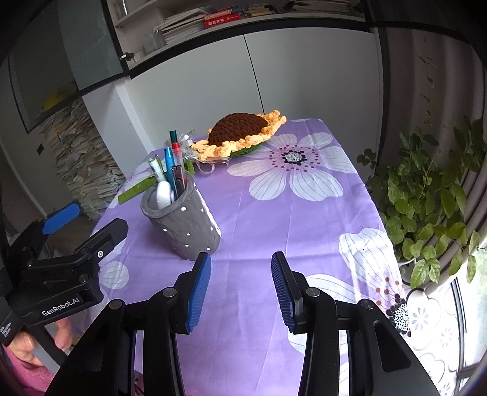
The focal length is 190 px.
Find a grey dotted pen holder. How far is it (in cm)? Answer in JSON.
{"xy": [186, 223], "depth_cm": 19.8}
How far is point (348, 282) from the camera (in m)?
0.168
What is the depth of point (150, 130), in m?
0.752
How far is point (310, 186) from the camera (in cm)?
28.9
